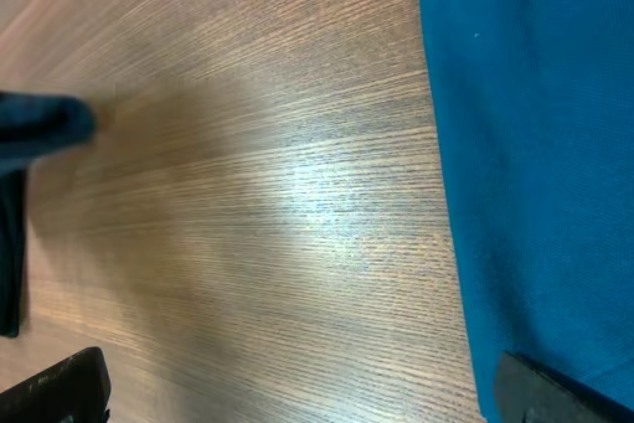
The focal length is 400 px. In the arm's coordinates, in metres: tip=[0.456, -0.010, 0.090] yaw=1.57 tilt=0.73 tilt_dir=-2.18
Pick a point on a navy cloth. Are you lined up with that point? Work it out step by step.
Navy cloth: pixel (571, 80)
Going straight down, the gripper lands at: (447, 295)
Offset right in the picture ~ 0.045 m
Offset up in the picture ~ 0.080 m
Picture right, in the arm's axes = (cos(yaw), sin(yaw)) = (cos(1.57), sin(1.57)) = (0.001, 1.000)
Picture up, in the arm's axes = (-sin(yaw), cos(yaw)) = (-1.000, 0.001)
Move = offset right * picture right + offset up * picture up = 0.045 * (0.001, 1.000) + 0.080 * (-1.000, 0.001) = (-0.080, 0.045) m
Goal = tip + move = (0.456, -0.010) + (-0.080, 0.045) = (0.376, 0.035) m
Length of the move = sqrt((-0.080)**2 + 0.045**2) = 0.092 m
Lined up (within 0.02 m)? 0.092 >= 0.02, so no
